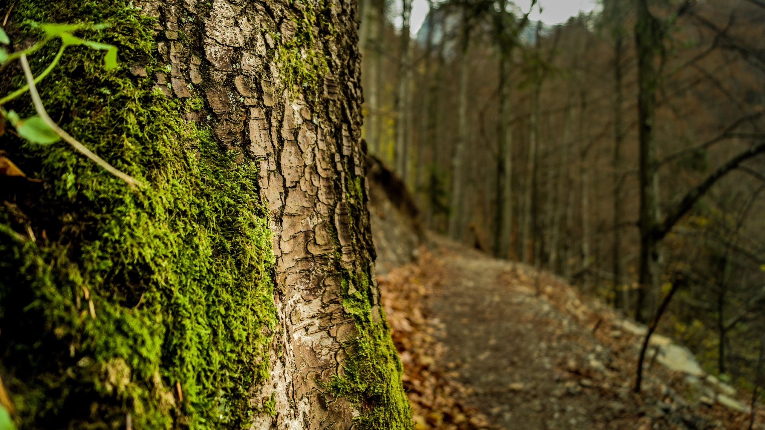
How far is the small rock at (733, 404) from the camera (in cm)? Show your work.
Endpoints: (717, 397), (750, 411)
Physical size ≈ 41.0 cm
Size in the image = √((750 − 717)² + (411 − 397)²) = 36 px
Focal length ≈ 350 px
Distance = focal length × physical size ÷ size in the image = 350 × 41.0 ÷ 36 = 398.6 cm
